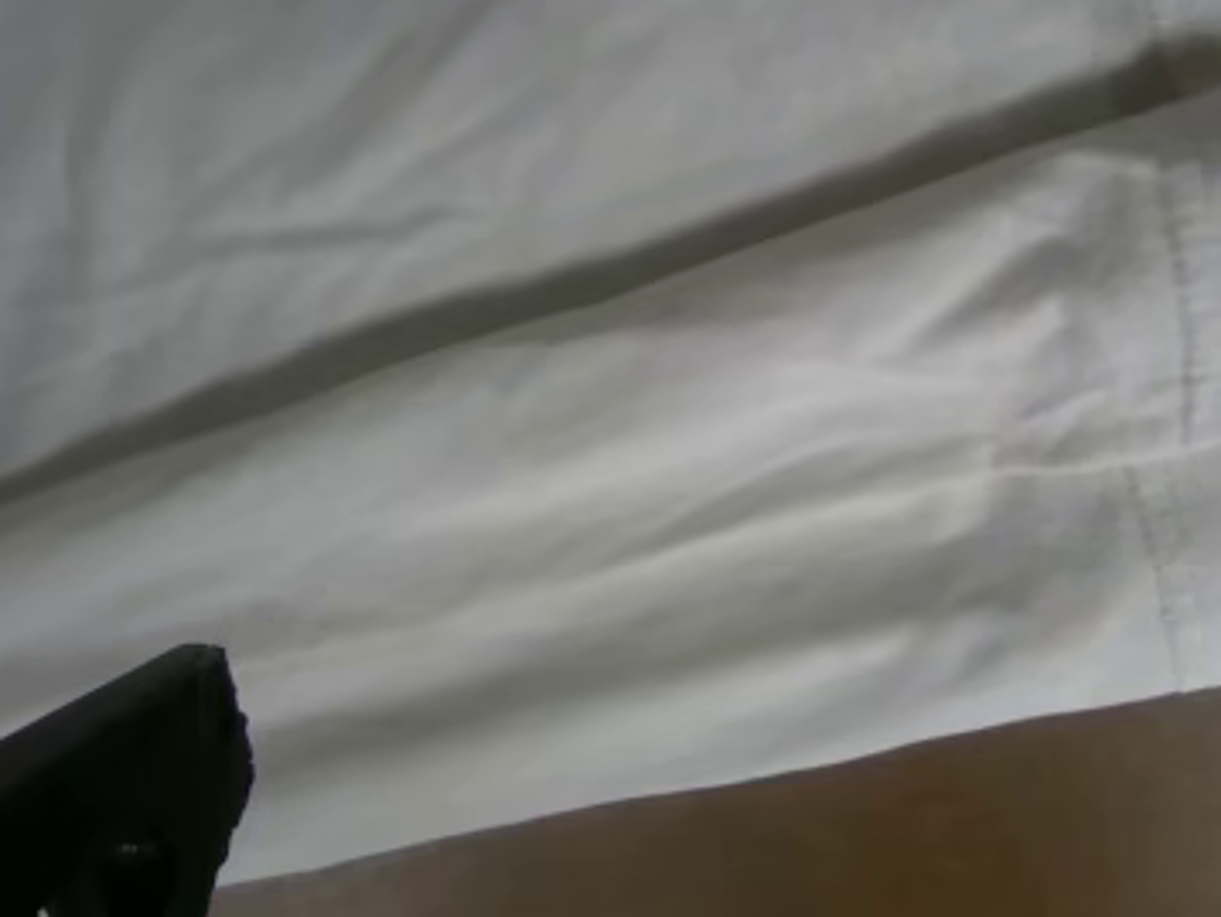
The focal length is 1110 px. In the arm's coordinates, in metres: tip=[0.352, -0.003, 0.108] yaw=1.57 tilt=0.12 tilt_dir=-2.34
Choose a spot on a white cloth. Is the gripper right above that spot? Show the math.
White cloth: pixel (254, 18)
Spot straight below the gripper: (812, 281)
Offset right in the picture: about -0.100 m
Offset up in the picture: about 0.046 m
Picture right, in the arm's axes = (cos(yaw), sin(yaw)) = (cos(1.57), sin(1.57)) = (0.001, 1.000)
Picture up, in the arm's axes = (-sin(yaw), cos(yaw)) = (-1.000, 0.001)
Move = offset right * picture right + offset up * picture up = -0.100 * (0.001, 1.000) + 0.046 * (-1.000, 0.001) = (-0.046, -0.100) m
Target = tip + move = (0.352, -0.003) + (-0.046, -0.100) = (0.306, -0.103) m
Length of the move = sqrt((-0.046)^2 + (-0.100)^2) = 0.110 m
Lined up (within 0.02 m)? 0.110 >= 0.02, so no
